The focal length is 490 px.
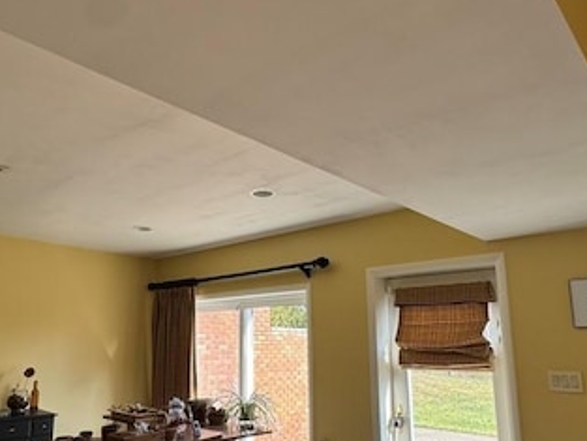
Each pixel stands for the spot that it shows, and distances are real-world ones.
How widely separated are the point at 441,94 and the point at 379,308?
2.62 m

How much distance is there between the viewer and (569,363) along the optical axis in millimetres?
3060

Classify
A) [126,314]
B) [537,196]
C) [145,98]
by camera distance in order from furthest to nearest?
1. [126,314]
2. [537,196]
3. [145,98]

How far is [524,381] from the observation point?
3.17 metres

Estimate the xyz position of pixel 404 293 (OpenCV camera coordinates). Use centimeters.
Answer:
(80, 58, 384)

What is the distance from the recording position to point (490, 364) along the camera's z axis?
3411 millimetres

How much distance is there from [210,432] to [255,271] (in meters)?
1.56

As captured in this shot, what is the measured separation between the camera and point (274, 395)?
180 inches

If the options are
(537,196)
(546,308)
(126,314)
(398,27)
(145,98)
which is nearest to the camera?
(398,27)

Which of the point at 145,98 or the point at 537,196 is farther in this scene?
the point at 537,196

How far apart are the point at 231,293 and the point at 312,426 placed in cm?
156

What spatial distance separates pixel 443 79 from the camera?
1.43 m

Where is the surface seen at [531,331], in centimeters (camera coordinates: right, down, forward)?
(143, 70, 321)

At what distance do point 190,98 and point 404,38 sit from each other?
0.58m

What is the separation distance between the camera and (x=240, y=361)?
4803mm

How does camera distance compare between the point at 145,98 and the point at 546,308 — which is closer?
the point at 145,98

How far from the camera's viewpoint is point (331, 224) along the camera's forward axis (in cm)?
426

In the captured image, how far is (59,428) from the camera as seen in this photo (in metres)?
4.50

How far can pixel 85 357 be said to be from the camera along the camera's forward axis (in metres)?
4.84

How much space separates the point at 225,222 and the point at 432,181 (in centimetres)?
223

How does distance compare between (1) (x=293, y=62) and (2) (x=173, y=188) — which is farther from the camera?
(2) (x=173, y=188)

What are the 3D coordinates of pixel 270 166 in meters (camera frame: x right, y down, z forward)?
(-0.16, -0.30, 2.89)

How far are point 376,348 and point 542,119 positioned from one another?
8.08 feet
